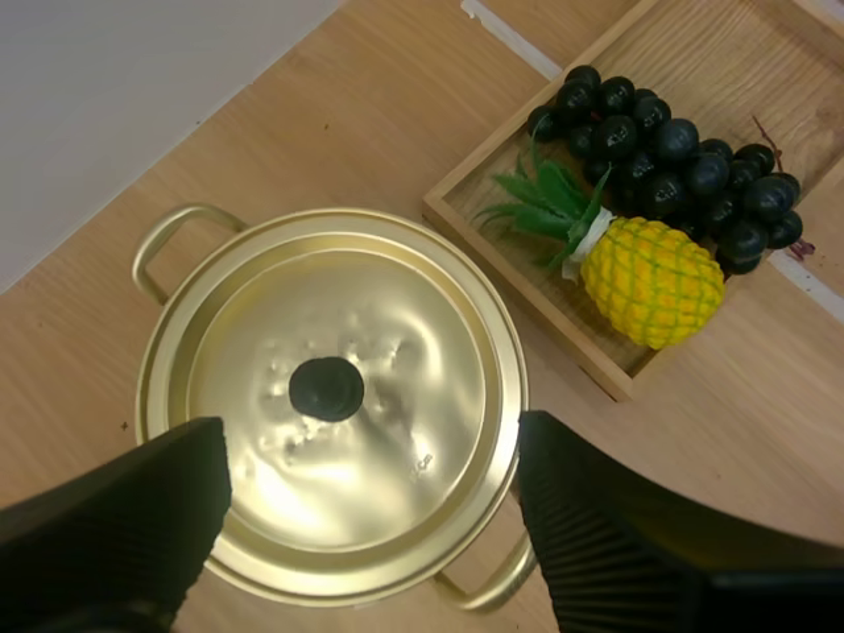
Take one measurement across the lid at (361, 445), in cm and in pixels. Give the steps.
True span ≈ 17.0 cm
Opposite edges: (245, 232), (432, 574)
Span in the image = √((432 − 245)² + (574 − 232)²) = 390 px
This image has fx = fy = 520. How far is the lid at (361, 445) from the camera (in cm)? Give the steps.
Distance from the camera = focal length × true span ÷ span in the image = 520 × 17.0 ÷ 390 = 22.7 cm
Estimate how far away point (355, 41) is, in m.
0.34
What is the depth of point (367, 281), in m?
0.24
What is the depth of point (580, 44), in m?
0.34
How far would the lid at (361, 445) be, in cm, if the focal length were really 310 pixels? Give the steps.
Distance from the camera = focal length × true span ÷ span in the image = 310 × 17.0 ÷ 390 = 13.5 cm
